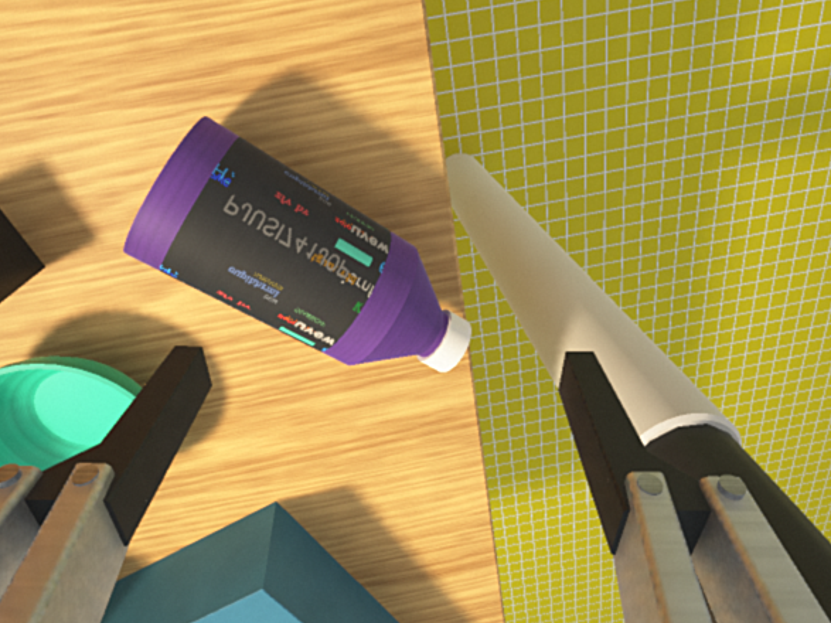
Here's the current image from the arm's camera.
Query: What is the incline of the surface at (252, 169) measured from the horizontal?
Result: 64 deg
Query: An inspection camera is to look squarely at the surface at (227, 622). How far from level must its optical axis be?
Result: 90 deg
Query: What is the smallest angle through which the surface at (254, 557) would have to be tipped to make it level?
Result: 90 deg
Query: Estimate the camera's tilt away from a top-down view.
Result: 29 deg
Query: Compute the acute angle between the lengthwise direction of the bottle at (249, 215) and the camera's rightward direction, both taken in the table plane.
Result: 35 deg
